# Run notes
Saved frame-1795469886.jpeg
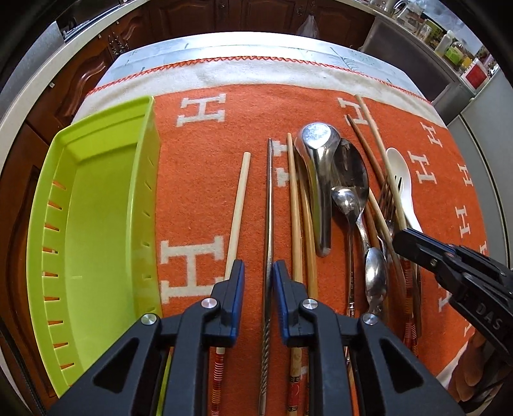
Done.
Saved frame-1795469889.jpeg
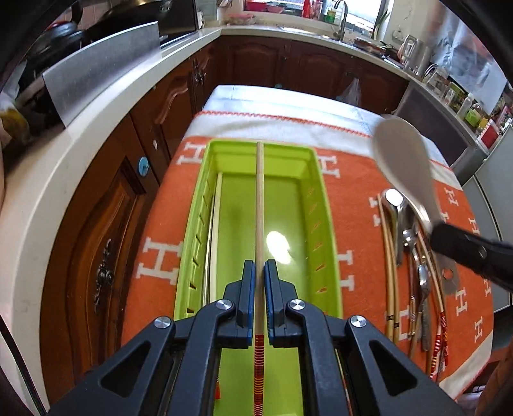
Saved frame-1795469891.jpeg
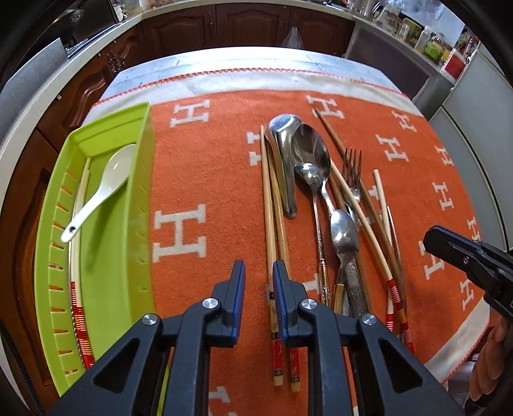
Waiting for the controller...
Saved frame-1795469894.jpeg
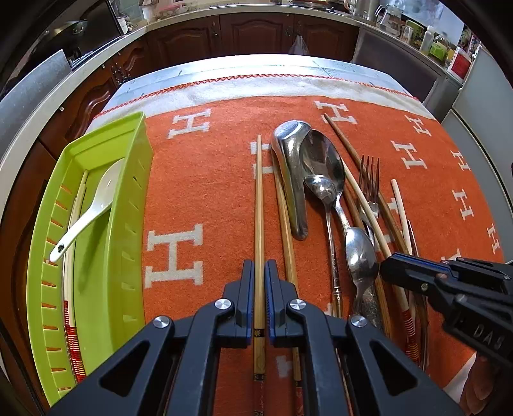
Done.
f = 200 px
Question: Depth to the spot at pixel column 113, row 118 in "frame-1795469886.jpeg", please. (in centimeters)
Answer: Around 11.8 centimeters

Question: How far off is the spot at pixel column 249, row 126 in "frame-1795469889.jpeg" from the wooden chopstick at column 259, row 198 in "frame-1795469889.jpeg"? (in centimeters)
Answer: Around 19.6 centimeters

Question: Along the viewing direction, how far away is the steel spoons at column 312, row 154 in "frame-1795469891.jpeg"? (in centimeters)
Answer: Around 17.0 centimeters

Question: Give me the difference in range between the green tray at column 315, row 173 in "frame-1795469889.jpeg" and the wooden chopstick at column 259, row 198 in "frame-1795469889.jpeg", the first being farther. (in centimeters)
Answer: Around 5.2 centimeters

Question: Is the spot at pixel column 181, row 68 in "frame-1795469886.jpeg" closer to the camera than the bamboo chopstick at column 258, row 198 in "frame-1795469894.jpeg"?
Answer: No

